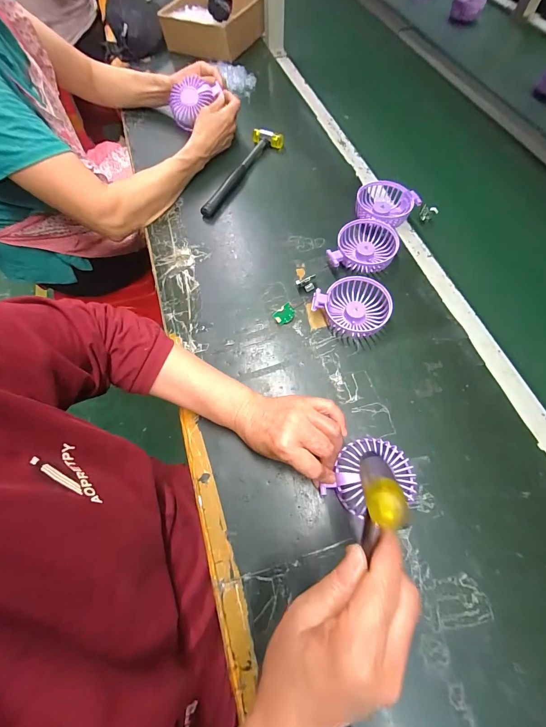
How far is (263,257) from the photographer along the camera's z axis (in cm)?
51.3

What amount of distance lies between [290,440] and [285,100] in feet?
2.606

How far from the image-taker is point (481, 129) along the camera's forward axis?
0.722 meters

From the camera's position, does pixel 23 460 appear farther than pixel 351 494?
No

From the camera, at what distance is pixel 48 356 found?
274 millimetres

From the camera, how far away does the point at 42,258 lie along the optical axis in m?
0.639

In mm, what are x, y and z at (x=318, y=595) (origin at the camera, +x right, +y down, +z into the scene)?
(30, 155, 214)

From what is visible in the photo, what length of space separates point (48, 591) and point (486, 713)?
37.9 cm

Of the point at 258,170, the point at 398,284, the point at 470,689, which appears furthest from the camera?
the point at 258,170

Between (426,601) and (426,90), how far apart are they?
114.0 cm

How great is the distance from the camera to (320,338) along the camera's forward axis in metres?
0.445

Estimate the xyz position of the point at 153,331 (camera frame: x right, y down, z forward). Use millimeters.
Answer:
(-143, -39, 372)

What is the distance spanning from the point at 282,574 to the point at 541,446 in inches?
13.08

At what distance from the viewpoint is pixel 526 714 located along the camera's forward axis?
28.3 cm

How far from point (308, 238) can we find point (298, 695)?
1.718 feet

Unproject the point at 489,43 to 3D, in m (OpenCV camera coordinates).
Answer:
(0.654, -0.968, 0.913)

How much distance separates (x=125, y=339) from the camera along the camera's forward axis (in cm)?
35.1

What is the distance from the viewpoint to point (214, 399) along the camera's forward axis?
1.196 feet

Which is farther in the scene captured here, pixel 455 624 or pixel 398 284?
pixel 398 284

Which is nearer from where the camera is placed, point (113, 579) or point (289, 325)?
point (113, 579)

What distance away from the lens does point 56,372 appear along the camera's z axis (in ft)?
0.885

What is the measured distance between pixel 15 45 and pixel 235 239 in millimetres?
508

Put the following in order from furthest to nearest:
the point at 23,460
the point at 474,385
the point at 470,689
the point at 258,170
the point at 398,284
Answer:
the point at 258,170
the point at 398,284
the point at 474,385
the point at 470,689
the point at 23,460
